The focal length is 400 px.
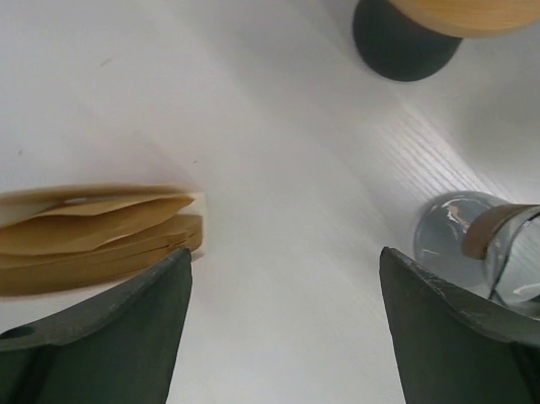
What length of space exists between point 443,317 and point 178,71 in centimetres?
31.1

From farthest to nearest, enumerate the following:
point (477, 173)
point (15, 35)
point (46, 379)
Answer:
point (15, 35)
point (477, 173)
point (46, 379)

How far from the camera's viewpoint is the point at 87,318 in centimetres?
8.5

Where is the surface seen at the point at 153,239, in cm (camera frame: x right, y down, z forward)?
(-8.1, 2.6, 27.9)

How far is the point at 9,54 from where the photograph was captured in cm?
35.0

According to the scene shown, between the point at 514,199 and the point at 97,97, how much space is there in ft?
1.20

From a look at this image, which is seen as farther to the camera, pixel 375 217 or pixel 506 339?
pixel 375 217

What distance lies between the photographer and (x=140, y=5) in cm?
34.3

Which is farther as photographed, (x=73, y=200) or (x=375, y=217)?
(x=375, y=217)

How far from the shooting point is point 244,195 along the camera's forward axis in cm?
33.8

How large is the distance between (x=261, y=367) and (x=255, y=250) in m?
0.10

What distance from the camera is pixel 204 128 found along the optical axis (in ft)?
1.12

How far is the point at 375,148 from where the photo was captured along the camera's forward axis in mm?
332

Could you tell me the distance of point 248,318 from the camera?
339 millimetres

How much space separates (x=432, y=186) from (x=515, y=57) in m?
0.13

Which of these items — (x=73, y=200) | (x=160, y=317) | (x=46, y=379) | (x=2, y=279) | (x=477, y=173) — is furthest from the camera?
(x=477, y=173)

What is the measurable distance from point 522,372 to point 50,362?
73 millimetres

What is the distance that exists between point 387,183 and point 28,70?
32.1cm

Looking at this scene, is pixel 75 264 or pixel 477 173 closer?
pixel 75 264

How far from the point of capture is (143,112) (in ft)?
1.13

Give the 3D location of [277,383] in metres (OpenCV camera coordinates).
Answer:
(0.006, 0.157, 0.338)

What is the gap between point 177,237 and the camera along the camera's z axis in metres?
0.29

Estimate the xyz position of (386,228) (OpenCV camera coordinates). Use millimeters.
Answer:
(99, 22, 332)
